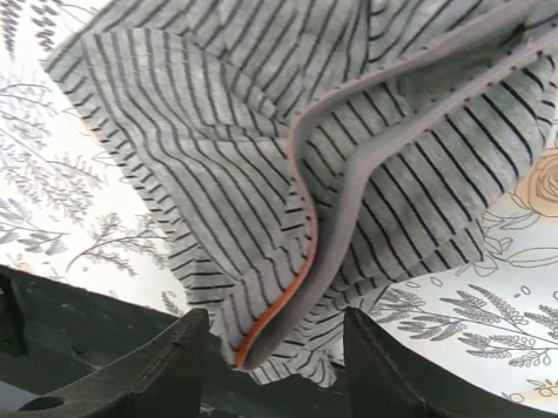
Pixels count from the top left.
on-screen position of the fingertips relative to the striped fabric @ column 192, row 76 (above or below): below
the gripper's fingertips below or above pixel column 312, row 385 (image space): above
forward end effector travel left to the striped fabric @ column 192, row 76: 3 in
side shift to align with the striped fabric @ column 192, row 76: 1 in left
